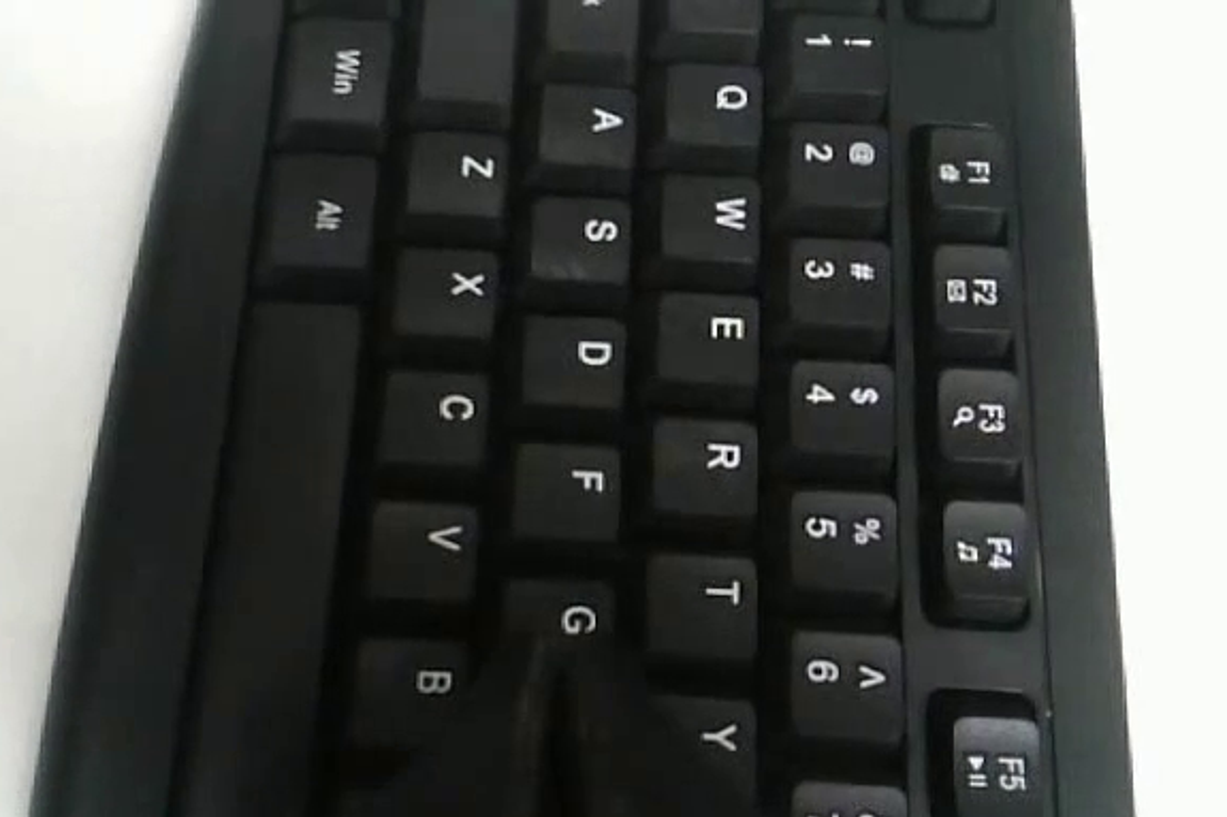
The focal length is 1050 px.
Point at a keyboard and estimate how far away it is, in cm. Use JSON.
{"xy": [660, 325], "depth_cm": 15.0}
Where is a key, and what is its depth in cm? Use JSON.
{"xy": [319, 218], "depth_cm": 15.5}
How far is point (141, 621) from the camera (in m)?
0.143
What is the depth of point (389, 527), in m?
0.143
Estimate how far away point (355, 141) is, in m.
0.159
